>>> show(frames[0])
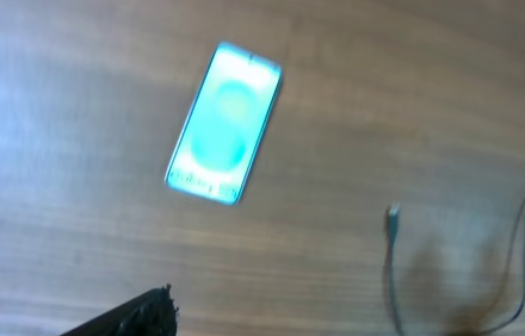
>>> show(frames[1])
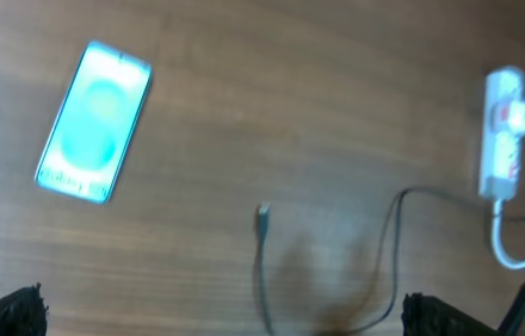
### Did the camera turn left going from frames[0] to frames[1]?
no

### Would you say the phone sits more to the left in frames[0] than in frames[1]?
no

